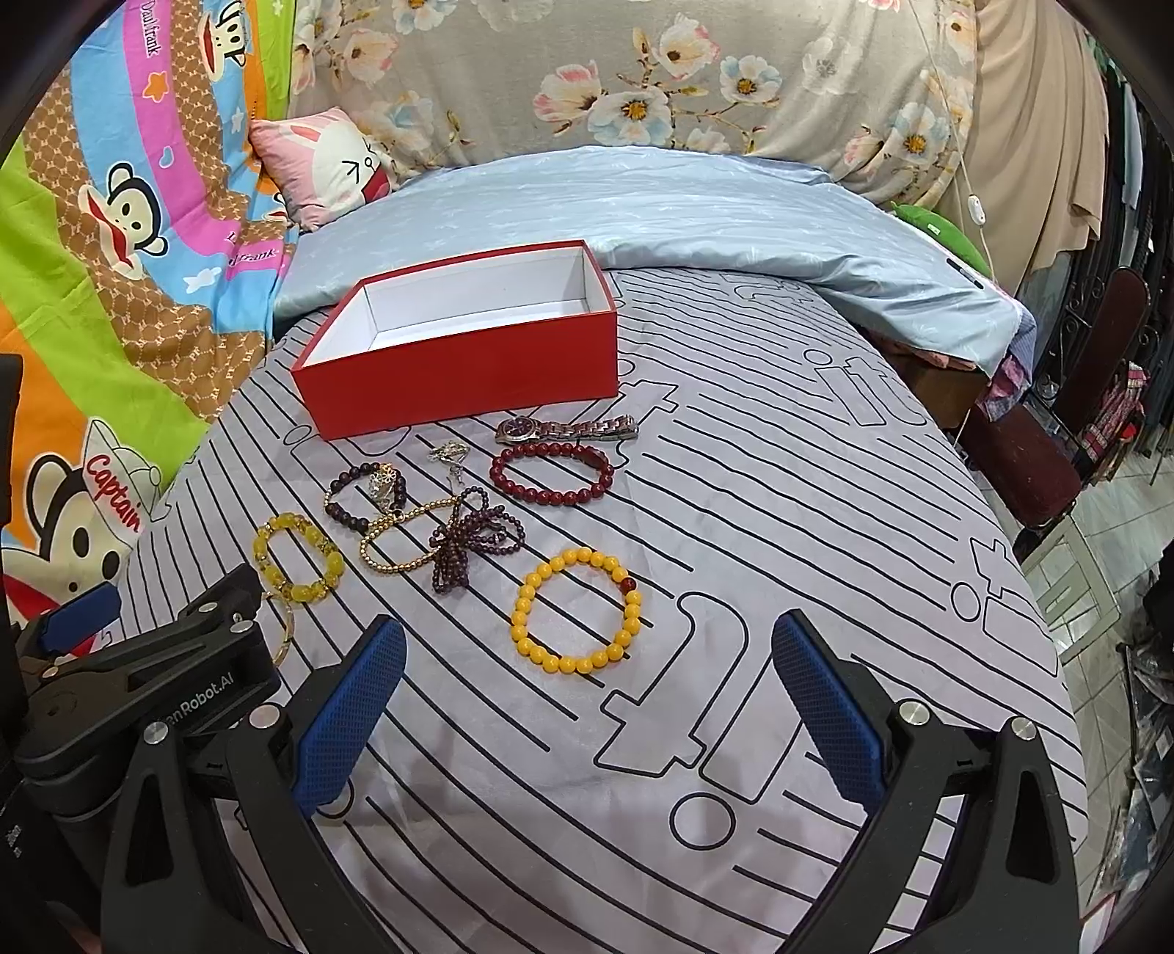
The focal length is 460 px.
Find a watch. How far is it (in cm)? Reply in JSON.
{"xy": [515, 428], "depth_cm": 29.2}
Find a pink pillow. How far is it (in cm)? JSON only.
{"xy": [328, 170], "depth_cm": 71.3}
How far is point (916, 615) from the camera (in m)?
0.189
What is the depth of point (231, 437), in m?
0.320
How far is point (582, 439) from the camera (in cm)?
29.2
